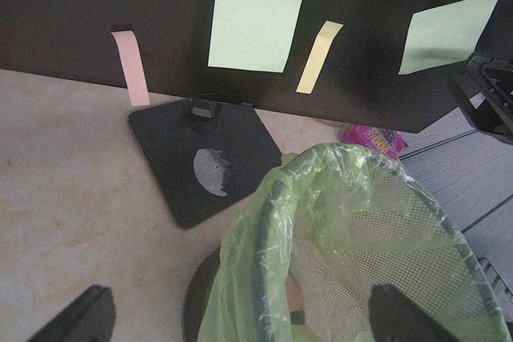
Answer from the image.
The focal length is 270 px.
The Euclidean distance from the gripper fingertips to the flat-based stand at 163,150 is 0.37 meters.
